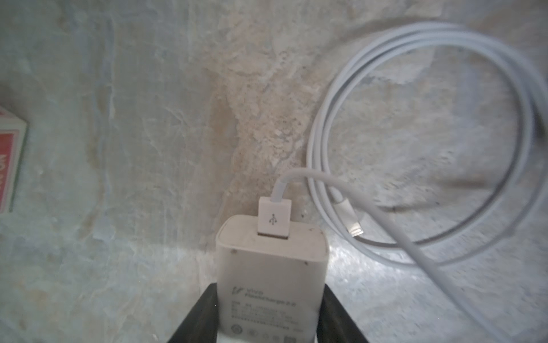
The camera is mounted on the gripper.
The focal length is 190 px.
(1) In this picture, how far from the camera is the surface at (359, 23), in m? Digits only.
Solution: 0.082
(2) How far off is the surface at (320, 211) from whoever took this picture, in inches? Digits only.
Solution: 4.0
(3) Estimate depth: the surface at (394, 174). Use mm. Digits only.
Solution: 96
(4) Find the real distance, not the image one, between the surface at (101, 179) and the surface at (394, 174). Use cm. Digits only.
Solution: 15.8
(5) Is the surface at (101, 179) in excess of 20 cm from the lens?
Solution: No
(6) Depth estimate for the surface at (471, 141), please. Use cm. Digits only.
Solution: 9.0
